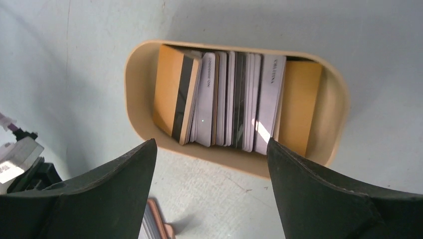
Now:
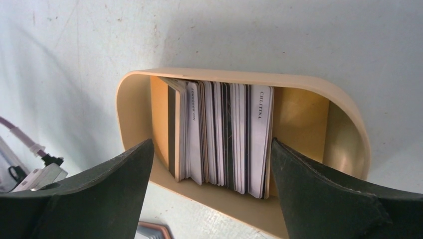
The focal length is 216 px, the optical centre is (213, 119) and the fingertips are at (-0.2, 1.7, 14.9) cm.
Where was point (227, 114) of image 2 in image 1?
[241, 80]
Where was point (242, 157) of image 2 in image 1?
[252, 118]
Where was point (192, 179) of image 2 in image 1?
[198, 143]
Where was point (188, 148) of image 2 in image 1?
[197, 114]
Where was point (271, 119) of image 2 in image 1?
[282, 83]
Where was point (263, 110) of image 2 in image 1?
[275, 76]
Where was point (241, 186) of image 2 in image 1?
[249, 145]
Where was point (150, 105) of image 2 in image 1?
[154, 76]
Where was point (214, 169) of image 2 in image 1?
[223, 131]
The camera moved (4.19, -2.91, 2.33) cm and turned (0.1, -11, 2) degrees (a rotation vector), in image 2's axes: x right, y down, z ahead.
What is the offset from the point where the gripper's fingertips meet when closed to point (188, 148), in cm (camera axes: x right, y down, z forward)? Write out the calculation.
In image 1: (197, 114)
Lens distortion: small
With the camera's turn undone = (197, 114) rotated by (-0.1, 11, -2) degrees = (238, 114)
Disparity in x = 238 - 188 = 50 px
Pixels from centre = 238 - 213 = 25 px
Depth = (focal length * move right - pixels from centre * move ahead) / disparity = (216 * 4.19 - 25 * 2.33) / 50 = (905.04 - 58.25) / 50 = 846.79 / 50 = 16.9 cm
Right of the camera = (x - centre x) * depth / focal length = (188 - 213) * 16.9 / 216 = -2.0 cm
Down from the camera = (y - centre y) * depth / focal length = (148 - 119) * 16.9 / 216 = 2.3 cm
From the fingertips = (right, down, depth) - fingertips = (-2.0, 2.3, 16.9) - (-0.2, 1.7, 14.9) = (-1.8, 0.6, 2.0) cm
If I closed now, would that point be between the fingertips? no
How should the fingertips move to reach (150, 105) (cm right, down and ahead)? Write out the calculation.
In image 1: (154, 76)
Lens distortion: small
With the camera's turn undone = (154, 76) rotated by (-0.1, 11, -2) degrees = (195, 79)
Disparity in x = 195 - 150 = 45 px
Pixels from centre = 195 - 213 = -18 px
Depth = (focal length * move right - pixels from centre * move ahead) / disparity = (216 * 4.19 - (-18) * 2.33) / 45 = (905.04 - (-41.94)) / 45 = 946.98 / 45 = 21.0 cm
Right of the camera = (x - centre x) * depth / focal length = (150 - 213) * 21.0 / 216 = -6.1 cm
Down from the camera = (y - centre y) * depth / focal length = (105 - 119) * 21.0 / 216 = -1.4 cm
From the fingertips = (right, down, depth) - fingertips = (-6.1, -1.4, 21.0) - (-0.2, 1.7, 14.9) = (-5.9, -3.1, 6.1) cm
If I closed now, would that point be between the fingertips? no
